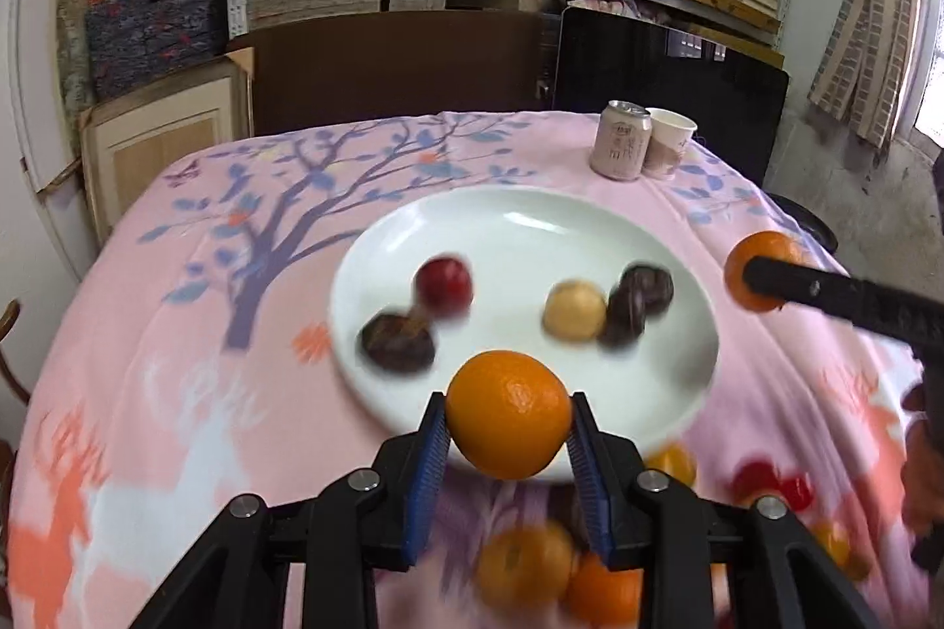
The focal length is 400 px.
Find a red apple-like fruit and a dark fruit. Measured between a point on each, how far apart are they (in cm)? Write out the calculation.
Red apple-like fruit: at (441, 280), depth ~ 24.2 cm
Dark fruit: at (397, 343), depth ~ 21.2 cm
Gap in the image plane ~ 4.0 cm
Depth gap = 24.2 - 21.2 = 3.0 cm
Distance = sqrt(gap in the image plane**2 + depth gap**2) = sqrt(4.0**2 + 3.0**2) = 5.0 cm
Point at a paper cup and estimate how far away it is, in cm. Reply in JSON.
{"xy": [674, 130], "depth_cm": 43.6}
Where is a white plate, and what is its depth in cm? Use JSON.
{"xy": [521, 239], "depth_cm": 33.4}
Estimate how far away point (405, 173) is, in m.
0.418
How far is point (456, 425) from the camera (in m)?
0.112
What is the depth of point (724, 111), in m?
1.155
